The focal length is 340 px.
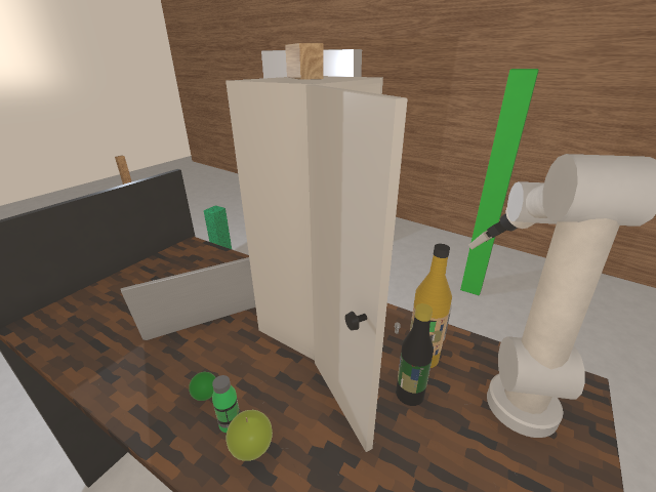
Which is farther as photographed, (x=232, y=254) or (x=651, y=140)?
(x=651, y=140)

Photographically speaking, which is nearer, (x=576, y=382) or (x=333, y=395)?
(x=576, y=382)

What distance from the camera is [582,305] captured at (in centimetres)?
54.4

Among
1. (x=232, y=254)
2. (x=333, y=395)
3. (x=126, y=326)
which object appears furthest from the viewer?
(x=232, y=254)

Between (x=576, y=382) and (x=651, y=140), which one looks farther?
(x=651, y=140)

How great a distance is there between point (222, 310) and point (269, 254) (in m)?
0.285

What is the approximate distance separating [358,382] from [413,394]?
17.4 centimetres

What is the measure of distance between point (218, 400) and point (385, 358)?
393 mm

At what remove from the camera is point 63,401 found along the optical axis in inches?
43.52

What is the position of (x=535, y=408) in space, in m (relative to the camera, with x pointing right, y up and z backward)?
(0.392, -0.306, -0.644)

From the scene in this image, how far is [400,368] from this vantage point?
27.16 inches

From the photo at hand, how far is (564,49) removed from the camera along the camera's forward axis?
7.104 ft

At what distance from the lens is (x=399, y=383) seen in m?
0.705

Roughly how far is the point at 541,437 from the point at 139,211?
4.156ft

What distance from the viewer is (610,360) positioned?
1789mm

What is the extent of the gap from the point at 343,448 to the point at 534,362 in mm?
376

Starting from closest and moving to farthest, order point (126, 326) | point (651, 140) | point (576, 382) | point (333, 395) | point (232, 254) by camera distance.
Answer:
point (576, 382) < point (333, 395) < point (126, 326) < point (232, 254) < point (651, 140)

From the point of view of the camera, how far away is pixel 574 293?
0.536m

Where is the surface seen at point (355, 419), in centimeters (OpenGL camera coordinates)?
(5.1, -32.4, -63.6)

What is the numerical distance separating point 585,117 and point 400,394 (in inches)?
96.16

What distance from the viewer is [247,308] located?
97.5cm

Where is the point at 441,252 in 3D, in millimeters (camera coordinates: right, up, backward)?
(222, -13, -670)

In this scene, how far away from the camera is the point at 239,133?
653mm
